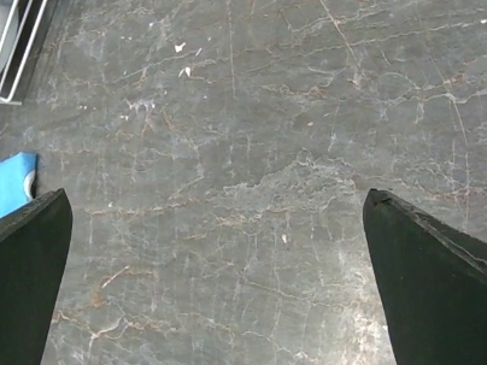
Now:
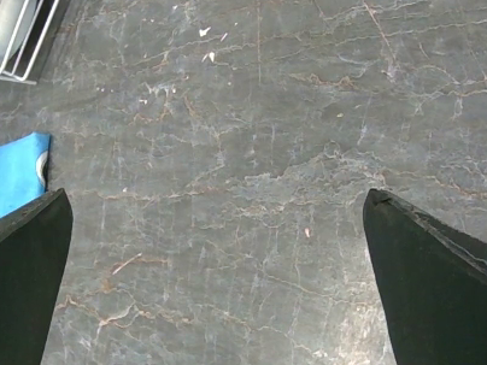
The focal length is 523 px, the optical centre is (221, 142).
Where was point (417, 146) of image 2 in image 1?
[384, 150]
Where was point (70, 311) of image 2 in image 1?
[63, 326]
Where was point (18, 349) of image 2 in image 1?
on the gripper
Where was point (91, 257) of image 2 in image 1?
[80, 271]
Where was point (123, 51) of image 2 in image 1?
[104, 69]
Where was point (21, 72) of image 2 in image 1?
[5, 94]
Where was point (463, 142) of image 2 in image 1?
[426, 145]
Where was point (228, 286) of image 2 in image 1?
[212, 293]
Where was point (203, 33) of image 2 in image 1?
[178, 48]
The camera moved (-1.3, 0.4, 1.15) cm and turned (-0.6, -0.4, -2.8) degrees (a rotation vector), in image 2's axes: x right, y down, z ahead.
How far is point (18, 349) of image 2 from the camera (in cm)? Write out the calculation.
In image 1: it moves with the camera, so can't triangulate
Estimated depth ≈ 11.1 cm
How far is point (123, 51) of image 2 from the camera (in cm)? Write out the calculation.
In image 1: (104, 69)
Lens distortion: small
Corrected for the turn = (104, 69) rotated by (0.6, 0.4, 2.8) degrees = (111, 58)
Disparity in x = 111 − 123 = -12 px
Pixels from centre = 111 − 221 = -110 px
Depth = (focal length × move right − pixels from centre × move ahead) ÷ disparity = (523 × (-1.3) − (-110) × 1.15) ÷ (-12) = (-679.9 − (-126.5)) ÷ (-12) = -553.4 ÷ (-12) = 46.1 cm
